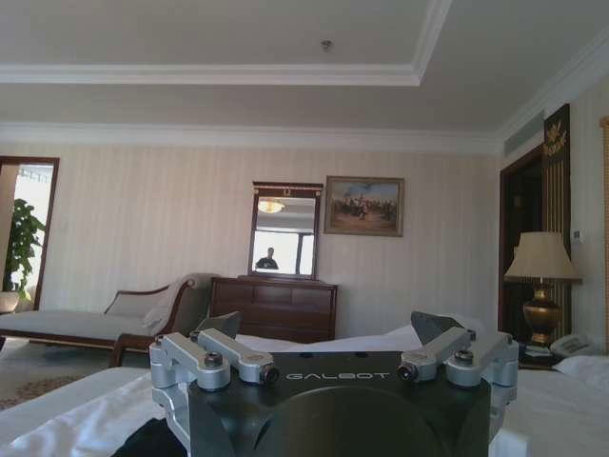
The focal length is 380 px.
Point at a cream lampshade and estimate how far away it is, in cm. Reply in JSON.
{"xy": [542, 259], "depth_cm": 231.5}
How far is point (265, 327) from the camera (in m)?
3.375
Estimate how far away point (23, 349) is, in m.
3.720
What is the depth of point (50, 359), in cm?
346.0
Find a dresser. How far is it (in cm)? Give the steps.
Location: (282, 309)
Opposite edges: (210, 305), (335, 313)
Apparent size = sqrt((335 - 210)^2 + (313 - 305)^2) = 125 px
True size: about 113.9 cm
Distance = focal length * true size / apparent size = 380 * 113.9 / 125 = 346.3 cm
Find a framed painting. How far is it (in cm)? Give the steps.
Location: (363, 205)
Opposite edges: (325, 204), (402, 207)
Apparent size = sqrt((402 - 325)^2 + (207 - 204)^2) = 77 px
True size: about 78.8 cm
Distance = focal length * true size / apparent size = 380 * 78.8 / 77 = 388.9 cm
